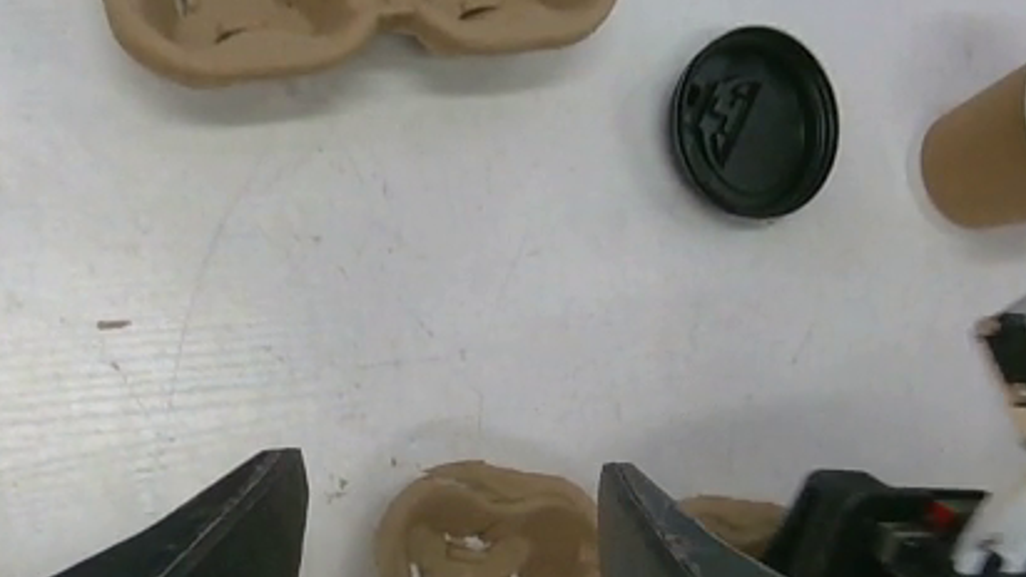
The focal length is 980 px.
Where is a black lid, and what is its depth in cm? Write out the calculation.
Location: (753, 118)
Edges: (754, 28), (754, 217)
Span in pixels = 217 - 28 = 189 px
Actual span: about 9.1 cm
Depth = focal length * actual span / span in pixels = 980 * 9.1 / 189 = 47.2 cm
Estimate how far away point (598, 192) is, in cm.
46.8
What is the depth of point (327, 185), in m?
0.426
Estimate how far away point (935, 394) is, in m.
0.519
